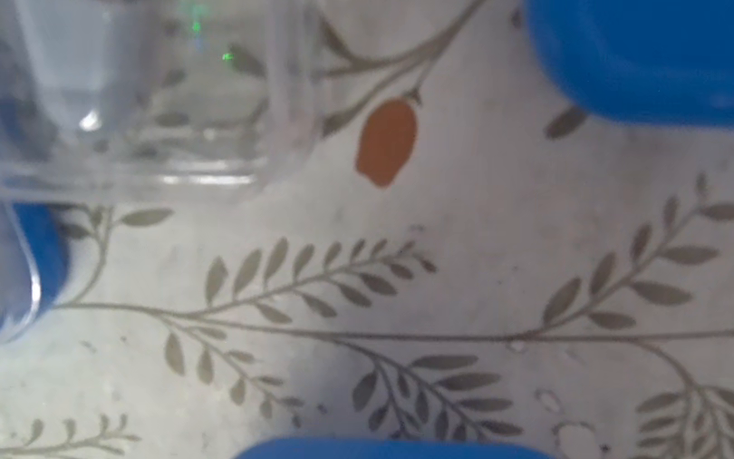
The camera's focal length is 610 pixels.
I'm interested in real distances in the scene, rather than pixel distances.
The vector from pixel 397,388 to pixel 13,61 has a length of three inches.
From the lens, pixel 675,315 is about three inches away.
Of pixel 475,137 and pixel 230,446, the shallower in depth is pixel 475,137.
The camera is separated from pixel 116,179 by four inches.
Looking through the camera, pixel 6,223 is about four inches away.
